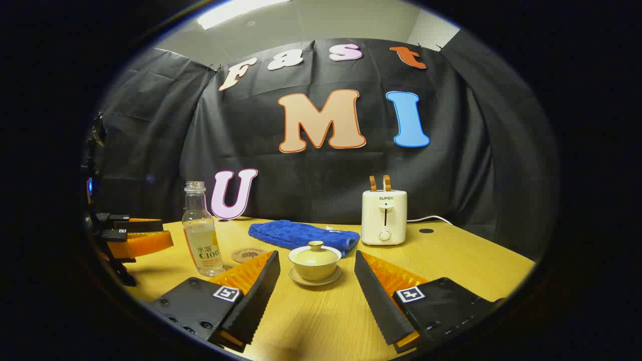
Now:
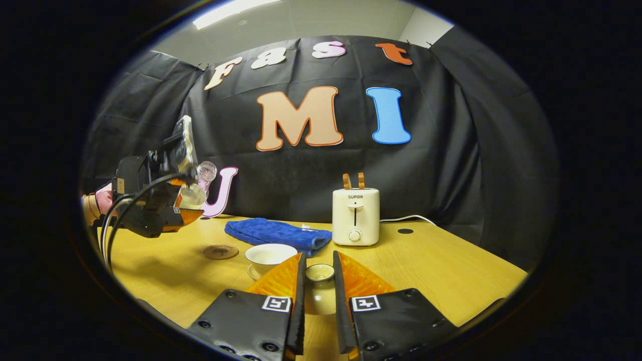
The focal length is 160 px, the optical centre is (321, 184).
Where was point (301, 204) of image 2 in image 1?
[322, 206]
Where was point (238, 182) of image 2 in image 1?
[259, 184]
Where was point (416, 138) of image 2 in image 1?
[434, 141]
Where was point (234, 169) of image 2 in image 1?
[254, 171]
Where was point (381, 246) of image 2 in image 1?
[408, 245]
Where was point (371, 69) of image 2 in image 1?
[389, 73]
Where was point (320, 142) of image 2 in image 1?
[344, 145]
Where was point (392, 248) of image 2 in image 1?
[418, 246]
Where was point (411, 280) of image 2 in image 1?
[441, 273]
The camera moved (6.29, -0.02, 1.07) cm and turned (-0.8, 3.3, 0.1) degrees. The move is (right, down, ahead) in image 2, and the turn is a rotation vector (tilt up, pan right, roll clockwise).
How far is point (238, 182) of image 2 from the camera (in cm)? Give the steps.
Same point in image 1: (259, 184)
Lens distortion: too large to triangulate
Depth ≈ 75.8 cm
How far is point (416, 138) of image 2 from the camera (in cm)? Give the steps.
Same point in image 1: (434, 141)
Lens distortion: too large to triangulate
Depth ≈ 57.7 cm
